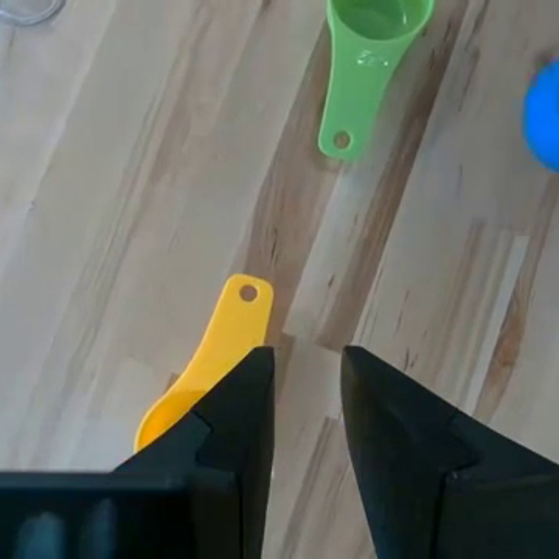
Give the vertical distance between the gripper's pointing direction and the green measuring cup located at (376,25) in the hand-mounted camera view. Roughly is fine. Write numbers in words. Up: one hundred three millimetres.
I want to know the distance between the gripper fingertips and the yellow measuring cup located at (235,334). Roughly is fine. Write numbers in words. One hundred seventy-seven millimetres.
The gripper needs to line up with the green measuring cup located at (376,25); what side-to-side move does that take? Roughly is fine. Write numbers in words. Right: sixty-two millimetres.
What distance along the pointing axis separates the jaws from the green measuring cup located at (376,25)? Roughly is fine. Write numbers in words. Two hundred seventy-seven millimetres.
